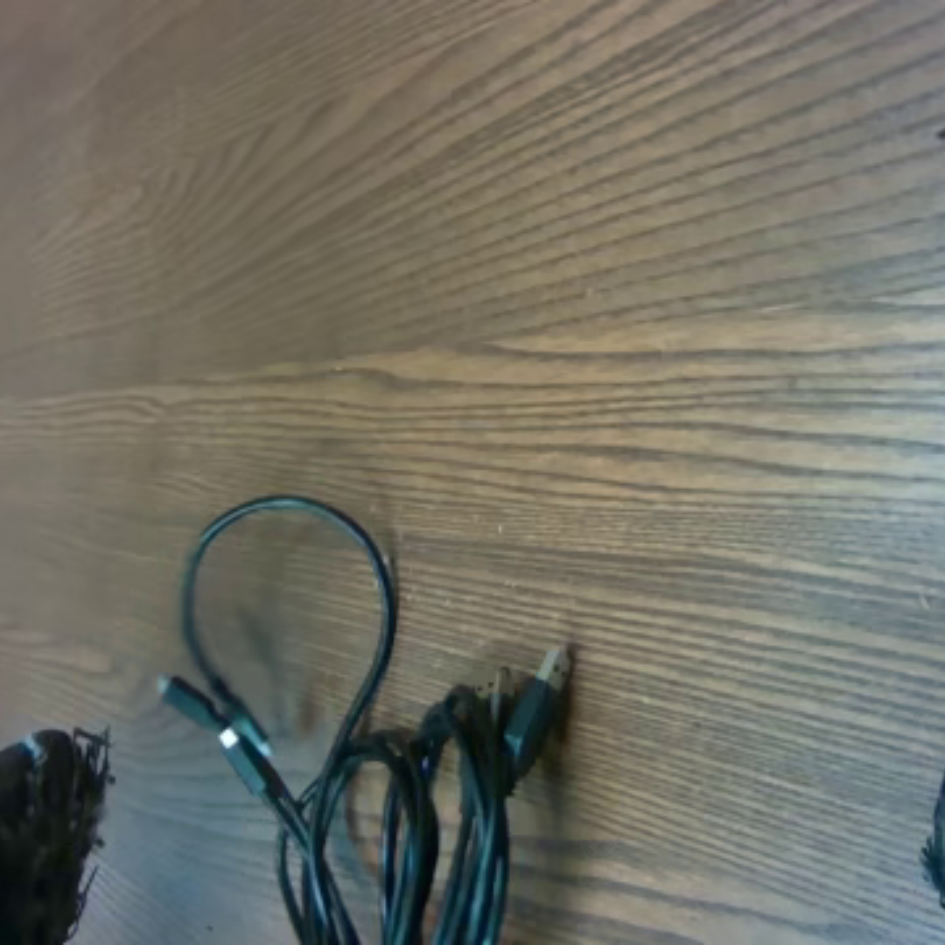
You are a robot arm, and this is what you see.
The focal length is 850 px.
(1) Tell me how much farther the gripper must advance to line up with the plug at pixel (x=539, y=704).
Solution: 0.150 m.
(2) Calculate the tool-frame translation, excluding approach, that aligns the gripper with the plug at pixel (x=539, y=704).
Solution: Move the gripper 0.003 m right and 0.115 m down.
